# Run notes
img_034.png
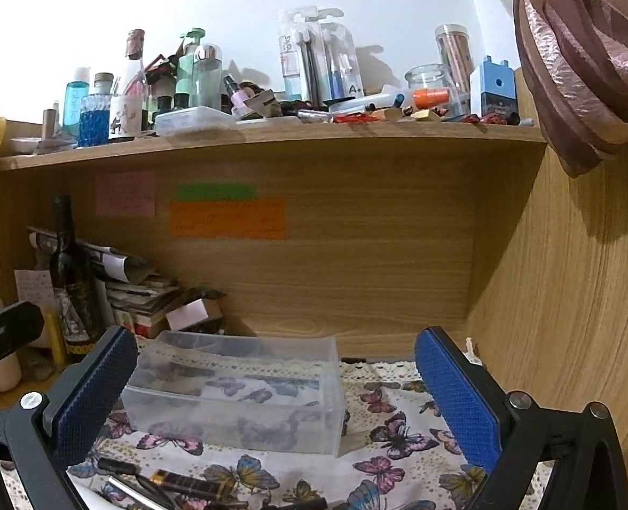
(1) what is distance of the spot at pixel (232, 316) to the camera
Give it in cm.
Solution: 57.4
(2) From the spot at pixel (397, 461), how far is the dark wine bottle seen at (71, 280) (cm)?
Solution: 49.2
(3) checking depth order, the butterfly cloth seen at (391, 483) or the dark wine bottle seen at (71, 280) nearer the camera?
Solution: butterfly cloth
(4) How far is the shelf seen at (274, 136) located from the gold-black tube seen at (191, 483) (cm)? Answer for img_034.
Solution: 35.3
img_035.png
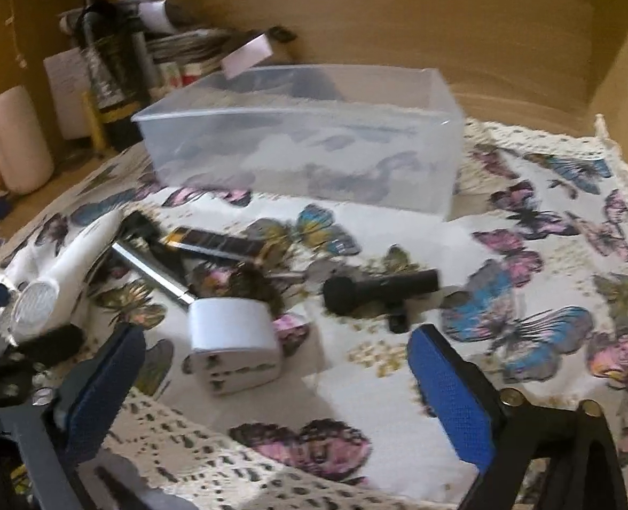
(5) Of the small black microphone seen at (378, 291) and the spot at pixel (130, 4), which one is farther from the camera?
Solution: spot at pixel (130, 4)
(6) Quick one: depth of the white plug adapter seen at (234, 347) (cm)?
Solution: 12.3
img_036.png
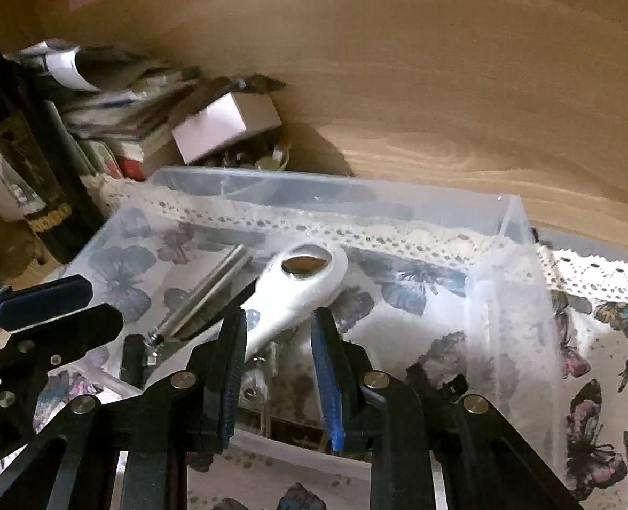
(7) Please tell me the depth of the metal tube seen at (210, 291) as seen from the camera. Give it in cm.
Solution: 22.2
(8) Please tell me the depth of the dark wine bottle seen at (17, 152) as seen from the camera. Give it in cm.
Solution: 18.2
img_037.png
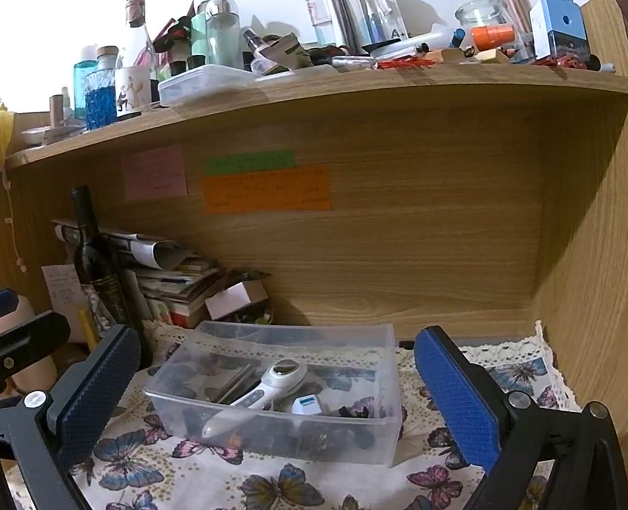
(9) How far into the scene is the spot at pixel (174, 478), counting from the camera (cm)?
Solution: 25.9
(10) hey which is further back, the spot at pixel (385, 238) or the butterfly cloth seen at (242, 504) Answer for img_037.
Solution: spot at pixel (385, 238)
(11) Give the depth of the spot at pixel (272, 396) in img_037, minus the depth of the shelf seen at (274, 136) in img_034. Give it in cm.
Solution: 6.6
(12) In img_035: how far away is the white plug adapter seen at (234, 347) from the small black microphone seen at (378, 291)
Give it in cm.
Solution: 7.6
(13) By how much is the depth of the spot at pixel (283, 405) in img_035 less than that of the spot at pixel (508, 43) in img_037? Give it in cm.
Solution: 6.2
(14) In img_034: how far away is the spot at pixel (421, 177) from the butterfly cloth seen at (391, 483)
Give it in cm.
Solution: 42.7
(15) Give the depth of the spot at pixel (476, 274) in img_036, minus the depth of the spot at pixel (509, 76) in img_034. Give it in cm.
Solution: -8.4
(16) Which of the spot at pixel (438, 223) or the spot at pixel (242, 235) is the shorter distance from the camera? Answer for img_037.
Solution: spot at pixel (438, 223)
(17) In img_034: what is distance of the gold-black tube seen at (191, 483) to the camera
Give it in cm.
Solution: 25.4
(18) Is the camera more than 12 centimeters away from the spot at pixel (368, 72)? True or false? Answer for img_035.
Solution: True
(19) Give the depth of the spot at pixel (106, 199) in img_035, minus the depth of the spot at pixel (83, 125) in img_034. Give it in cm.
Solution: -6.5
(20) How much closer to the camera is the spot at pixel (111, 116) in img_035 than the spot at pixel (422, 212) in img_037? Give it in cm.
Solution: 10.2
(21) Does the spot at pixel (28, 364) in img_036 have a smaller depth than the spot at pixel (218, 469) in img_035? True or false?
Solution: True
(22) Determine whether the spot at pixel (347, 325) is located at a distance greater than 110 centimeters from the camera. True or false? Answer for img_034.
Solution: False
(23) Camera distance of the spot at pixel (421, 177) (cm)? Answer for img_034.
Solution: 49.6
